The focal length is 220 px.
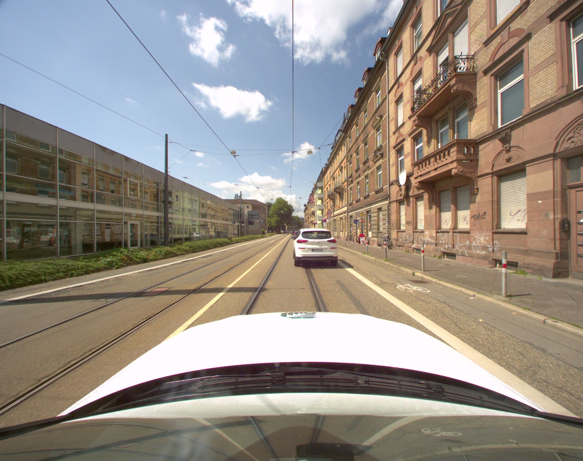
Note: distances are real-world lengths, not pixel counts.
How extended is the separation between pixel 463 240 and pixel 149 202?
73.3 feet

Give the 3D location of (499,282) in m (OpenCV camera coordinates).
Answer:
(5.52, 1.41, 5.91)

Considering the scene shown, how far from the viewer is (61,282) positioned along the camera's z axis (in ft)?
22.9

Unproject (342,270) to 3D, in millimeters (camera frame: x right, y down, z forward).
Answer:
(1785, 1558, 8307)

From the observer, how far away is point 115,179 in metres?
18.2

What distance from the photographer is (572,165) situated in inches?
240

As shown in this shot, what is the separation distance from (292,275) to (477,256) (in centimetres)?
730

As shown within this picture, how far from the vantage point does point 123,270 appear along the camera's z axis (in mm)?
9293

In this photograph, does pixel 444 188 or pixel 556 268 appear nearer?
pixel 556 268

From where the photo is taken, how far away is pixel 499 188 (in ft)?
26.0

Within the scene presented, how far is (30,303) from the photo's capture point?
4835mm

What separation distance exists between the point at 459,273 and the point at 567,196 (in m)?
3.37

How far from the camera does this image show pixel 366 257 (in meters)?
12.9

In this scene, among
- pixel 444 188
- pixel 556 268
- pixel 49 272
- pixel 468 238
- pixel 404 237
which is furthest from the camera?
pixel 404 237

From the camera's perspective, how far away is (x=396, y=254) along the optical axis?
1281 centimetres

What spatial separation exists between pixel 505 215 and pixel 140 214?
73.8 feet

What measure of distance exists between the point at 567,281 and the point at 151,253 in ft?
54.1

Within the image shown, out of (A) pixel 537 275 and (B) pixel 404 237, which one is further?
(B) pixel 404 237

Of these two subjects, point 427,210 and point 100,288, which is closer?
point 100,288

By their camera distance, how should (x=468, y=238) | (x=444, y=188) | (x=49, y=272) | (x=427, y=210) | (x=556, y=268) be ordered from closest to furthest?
(x=556, y=268) < (x=49, y=272) < (x=468, y=238) < (x=444, y=188) < (x=427, y=210)

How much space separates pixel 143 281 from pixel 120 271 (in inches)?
127

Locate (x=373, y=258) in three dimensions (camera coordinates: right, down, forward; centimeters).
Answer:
(426, 156, 1194)

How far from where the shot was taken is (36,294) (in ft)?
18.8
